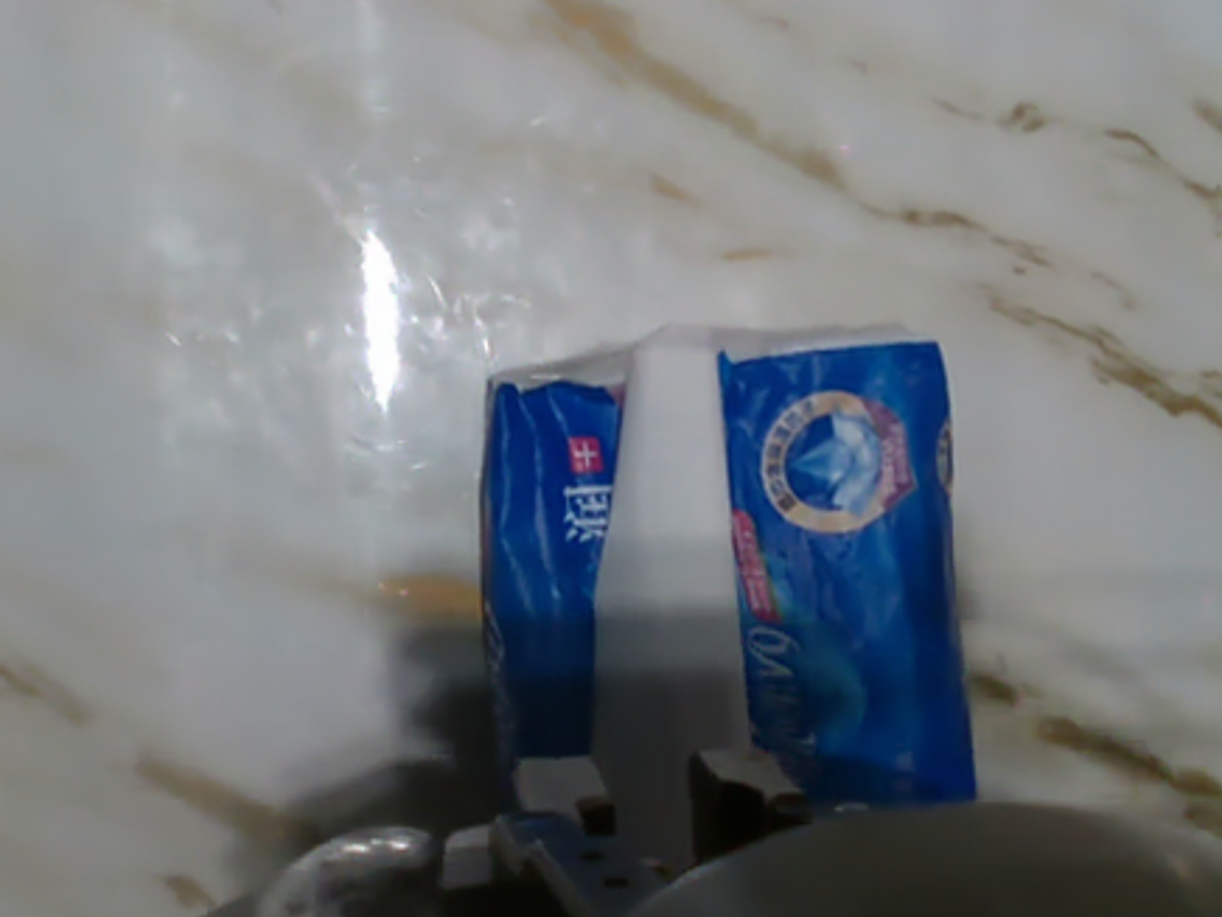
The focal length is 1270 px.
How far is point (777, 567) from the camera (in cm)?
27.2
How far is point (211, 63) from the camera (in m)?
0.31
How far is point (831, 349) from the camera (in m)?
0.27
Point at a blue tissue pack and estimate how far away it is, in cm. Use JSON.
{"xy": [836, 396], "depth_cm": 27.2}
